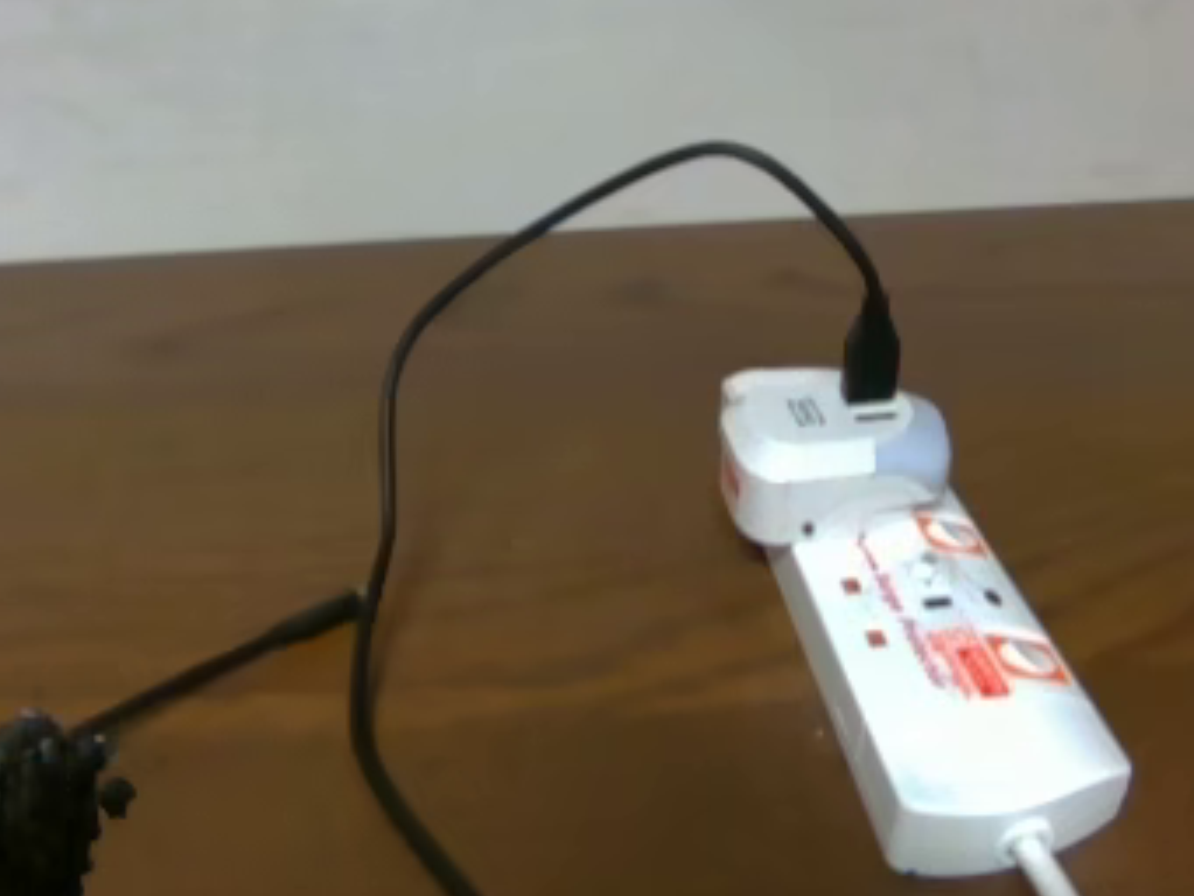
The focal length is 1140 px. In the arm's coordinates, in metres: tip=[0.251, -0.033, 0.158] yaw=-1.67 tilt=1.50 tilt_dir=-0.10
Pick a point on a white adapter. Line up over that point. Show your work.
White adapter: pixel (968, 729)
Going straight down, the gripper lands: below the picture
Gap right in the picture ≈ 0.087 m
Gap up in the picture ≈ 0.137 m
Picture right, in the arm's axes = (cos(yaw), sin(yaw)) = (cos(-1.67), sin(-1.67)) = (-0.099, -0.995)
Picture up, in the arm's axes = (-sin(yaw), cos(yaw)) = (0.995, -0.099)
Move = gap right · picture right + gap up · picture up = 0.087 · (-0.099, -0.995) + 0.137 · (0.995, -0.099) = (0.128, -0.100) m
Goal = tip + move = (0.251, -0.033) + (0.128, -0.100) = (0.379, -0.133) m
Distance to move = √(0.128² + (-0.100)²) = 0.162 m
Lined up before moving (within 0.02 m)? 0.162 ≥ 0.02, so no
